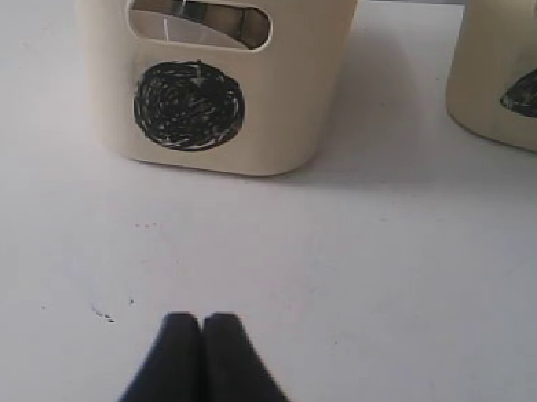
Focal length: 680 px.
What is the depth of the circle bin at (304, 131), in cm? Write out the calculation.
Physical size ≈ 15.5 cm
Opposite edges: (80, 29), (350, 29)
Apparent size = 350 − 80 = 270 px
Distance from the camera = focal length × physical size / apparent size = 680 × 15.5 / 270 = 39.0 cm
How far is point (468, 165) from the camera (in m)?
0.46
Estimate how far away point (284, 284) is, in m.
0.36
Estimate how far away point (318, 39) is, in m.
0.37
